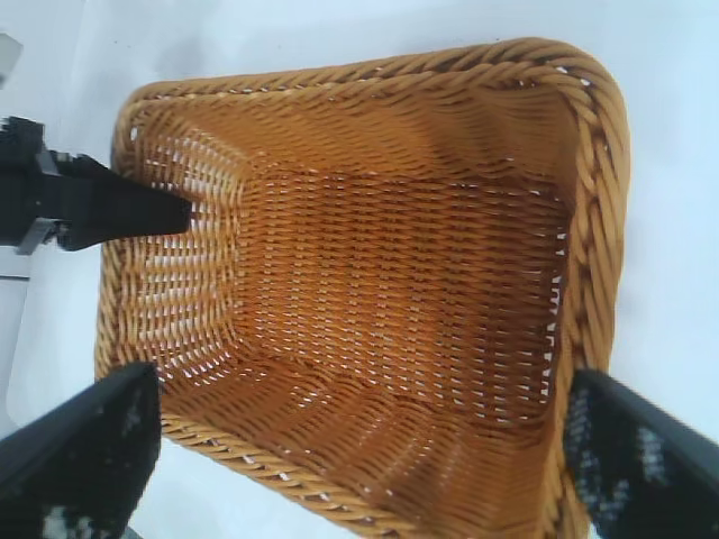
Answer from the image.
The point at [187, 464] is more remote from the camera than the point at [110, 469] by 0.39 meters.
The range from the camera to the point at [645, 483] is 0.09 meters.
From the lens, the point at [530, 226] is about 0.31 meters away.
